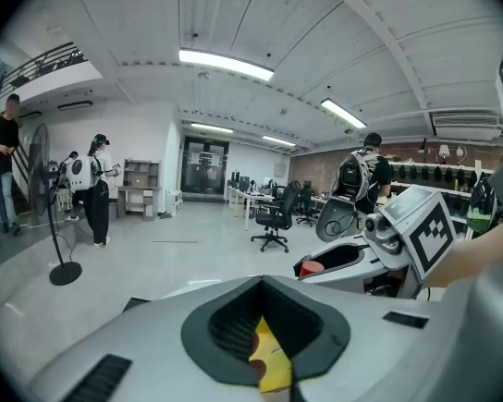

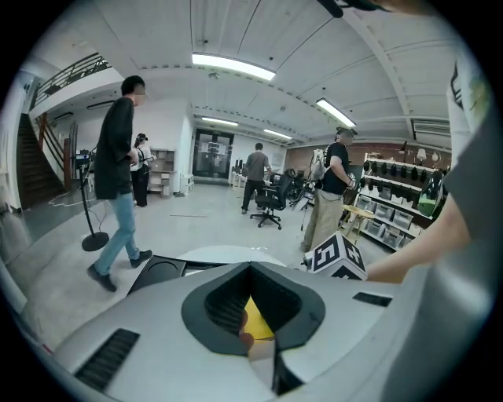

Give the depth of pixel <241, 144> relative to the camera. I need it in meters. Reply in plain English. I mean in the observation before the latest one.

4.88 m.

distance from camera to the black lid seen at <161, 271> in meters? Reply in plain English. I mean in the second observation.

About 0.24 m from the camera.

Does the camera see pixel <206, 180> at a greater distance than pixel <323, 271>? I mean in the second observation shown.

yes

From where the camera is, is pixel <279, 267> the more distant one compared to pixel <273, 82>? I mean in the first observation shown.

no

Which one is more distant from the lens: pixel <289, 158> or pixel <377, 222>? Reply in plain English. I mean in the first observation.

The more distant is pixel <289, 158>.

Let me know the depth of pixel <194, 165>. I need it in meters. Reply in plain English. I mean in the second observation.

Pixel <194, 165> sits about 4.87 m away.

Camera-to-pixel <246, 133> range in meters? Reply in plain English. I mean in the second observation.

4.83 m.

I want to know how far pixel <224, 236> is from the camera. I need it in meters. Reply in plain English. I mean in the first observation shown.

Maybe 2.62 m.

